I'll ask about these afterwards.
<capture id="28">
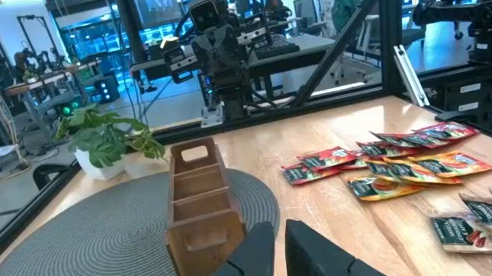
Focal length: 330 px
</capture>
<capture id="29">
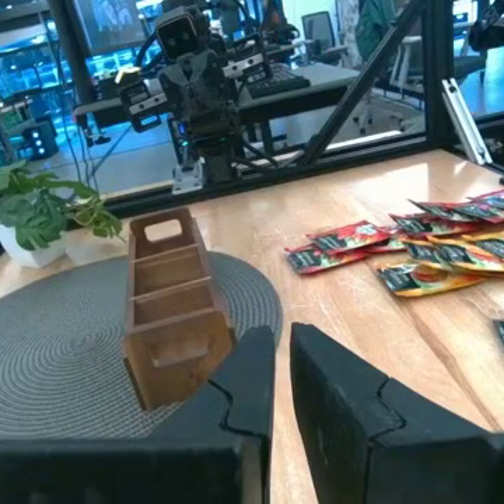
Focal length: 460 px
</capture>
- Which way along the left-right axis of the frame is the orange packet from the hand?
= right
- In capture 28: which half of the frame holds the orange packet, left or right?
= right
